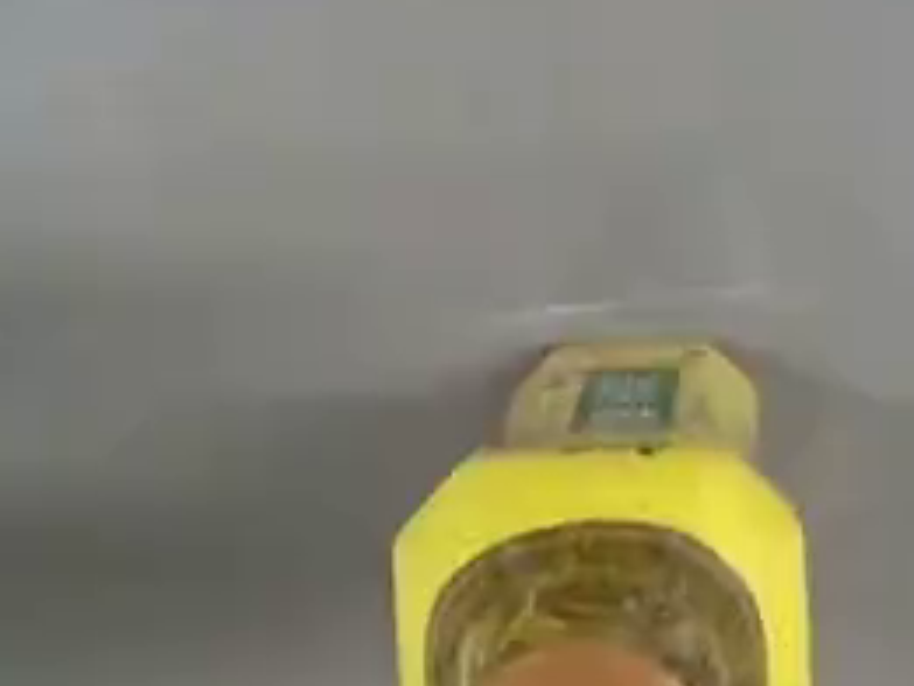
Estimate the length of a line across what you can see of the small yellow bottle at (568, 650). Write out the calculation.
Physical span ≈ 5.9 cm
Edges: (399, 663), (807, 634)
Span in the image = sqrt((807 - 399)^2 + (663 - 634)^2) = 409 px
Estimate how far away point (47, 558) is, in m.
0.358
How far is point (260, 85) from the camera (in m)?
0.348
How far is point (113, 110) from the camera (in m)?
0.349
